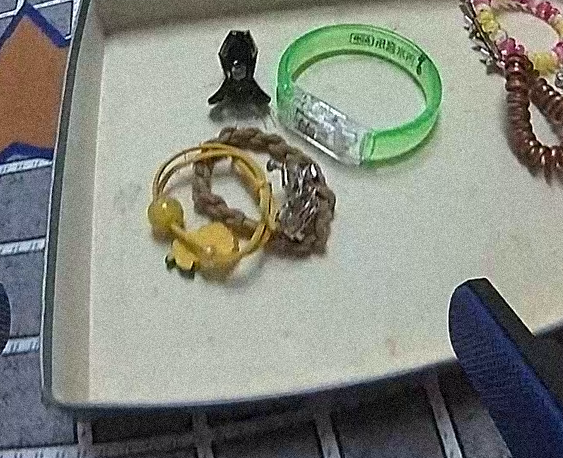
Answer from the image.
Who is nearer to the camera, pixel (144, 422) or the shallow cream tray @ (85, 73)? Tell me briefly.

Pixel (144, 422) is nearer the lens.

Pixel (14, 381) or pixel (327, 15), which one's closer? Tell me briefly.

Pixel (14, 381).

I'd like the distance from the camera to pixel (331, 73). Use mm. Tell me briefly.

Depth: 244 mm.

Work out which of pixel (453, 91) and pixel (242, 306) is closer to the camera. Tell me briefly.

Pixel (242, 306) is closer.

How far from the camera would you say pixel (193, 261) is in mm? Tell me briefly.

Somewhere near 189 mm.

